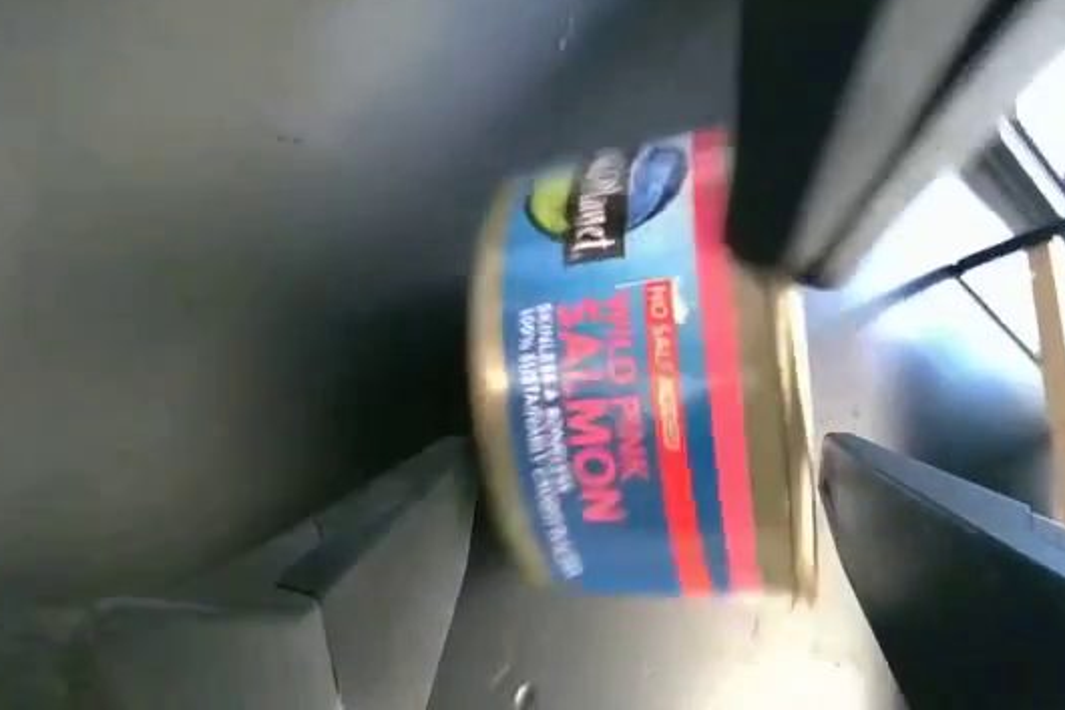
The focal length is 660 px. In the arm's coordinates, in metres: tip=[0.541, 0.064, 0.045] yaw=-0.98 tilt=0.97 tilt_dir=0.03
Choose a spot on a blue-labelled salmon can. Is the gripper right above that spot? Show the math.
Blue-labelled salmon can: pixel (631, 369)
Where the gripper would land: (516, 502)
Error right in the image ≈ -0.022 m (measured in the arm's xy plane; from this camera angle, the point appears right of the landing spot)
Error up in the image ≈ 0.005 m
Image right, in the arm's axes = (cos(yaw), sin(yaw)) = (cos(-0.98), sin(-0.98)) = (0.557, -0.830)
Image up, in the arm's axes = (-sin(yaw), cos(yaw)) = (0.830, 0.557)
Move = error right × image right + error up × image up = -0.022 × (0.557, -0.830) + 0.005 × (0.830, 0.557) = (-0.008, 0.021) m
New position = tip + move = (0.541, 0.064) + (-0.008, 0.021) = (0.533, 0.085) m
Distance to move = √((-0.008)² + 0.021²) = 0.022 m
Lined up (within 0.02 m)? 0.022 ≥ 0.02, so no
